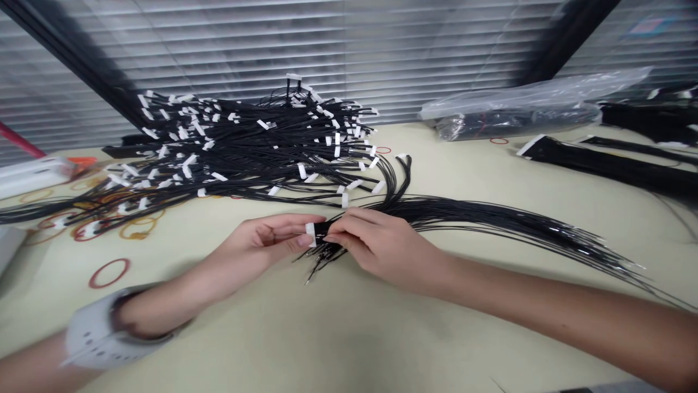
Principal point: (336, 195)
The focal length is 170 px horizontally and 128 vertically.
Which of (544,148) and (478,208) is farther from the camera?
(544,148)

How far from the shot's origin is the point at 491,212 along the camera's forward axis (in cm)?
22.0

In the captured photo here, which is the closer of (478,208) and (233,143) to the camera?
(478,208)

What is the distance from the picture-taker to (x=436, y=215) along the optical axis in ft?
0.731

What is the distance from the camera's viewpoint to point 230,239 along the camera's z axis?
0.150 meters

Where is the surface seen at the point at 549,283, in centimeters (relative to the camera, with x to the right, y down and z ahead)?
(17.4, 9.5, 14.0)

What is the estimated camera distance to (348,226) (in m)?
0.152

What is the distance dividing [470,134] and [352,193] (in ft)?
1.075

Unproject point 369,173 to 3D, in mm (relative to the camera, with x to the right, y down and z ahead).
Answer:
(62, -53, 312)

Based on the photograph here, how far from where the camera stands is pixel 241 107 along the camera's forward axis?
0.373m

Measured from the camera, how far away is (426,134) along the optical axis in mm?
432

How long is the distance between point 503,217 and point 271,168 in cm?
36.1

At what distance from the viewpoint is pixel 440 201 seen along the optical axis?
24.1 cm

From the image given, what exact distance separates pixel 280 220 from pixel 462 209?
0.755 ft

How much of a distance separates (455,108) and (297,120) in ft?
1.123

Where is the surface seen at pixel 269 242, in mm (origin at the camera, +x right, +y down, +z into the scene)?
(-69, 66, 182)

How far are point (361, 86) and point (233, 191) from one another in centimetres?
52.4

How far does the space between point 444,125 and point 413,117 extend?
12.6 centimetres

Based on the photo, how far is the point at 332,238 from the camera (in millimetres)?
168

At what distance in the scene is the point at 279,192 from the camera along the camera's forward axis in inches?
10.92
